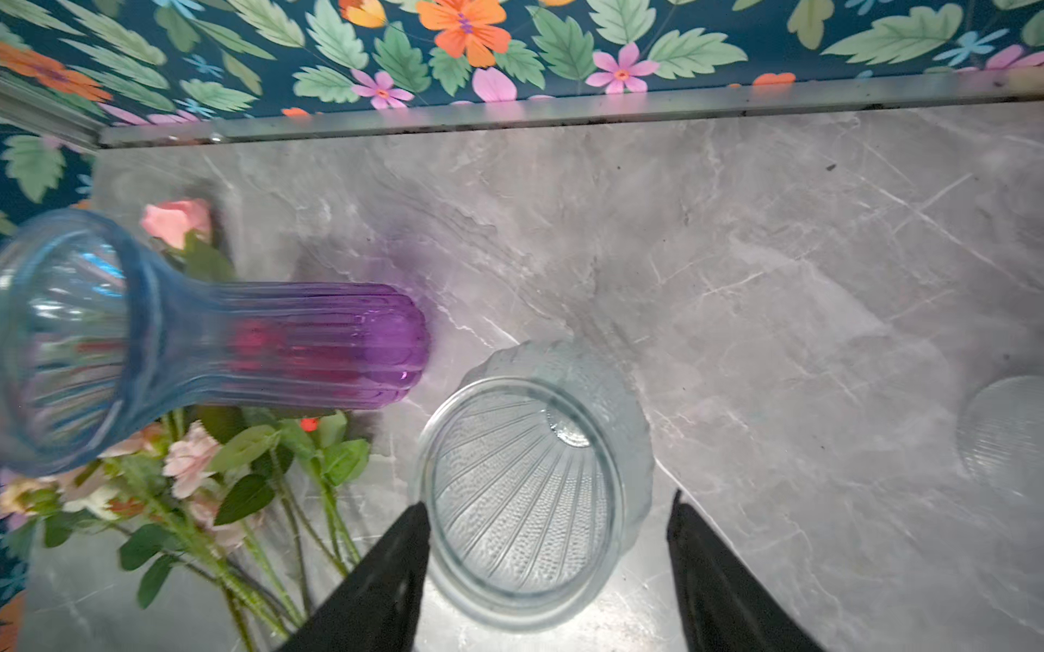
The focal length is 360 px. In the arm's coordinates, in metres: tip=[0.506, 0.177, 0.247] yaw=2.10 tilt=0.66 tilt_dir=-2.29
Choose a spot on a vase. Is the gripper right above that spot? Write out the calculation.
Vase: at (125, 340)
Going straight down, the gripper lands at: (602, 419)
Error right in the image ≈ -0.165 m
Error up in the image ≈ 0.049 m
Image right, in the arm's axes = (cos(yaw), sin(yaw)) = (cos(2.10), sin(2.10)) = (-0.505, 0.863)
Image up, in the arm's axes = (-sin(yaw), cos(yaw)) = (-0.863, -0.505)
Move = error right × image right + error up × image up = -0.165 × (-0.505, 0.863) + 0.049 × (-0.863, -0.505) = (0.041, -0.167) m
Goal = tip + move = (0.506, 0.177) + (0.041, -0.167) = (0.547, 0.010) m
Length of the move = √(0.041² + (-0.167)²) = 0.172 m
Lined up (within 0.02 m)? 0.172 ≥ 0.02, so no
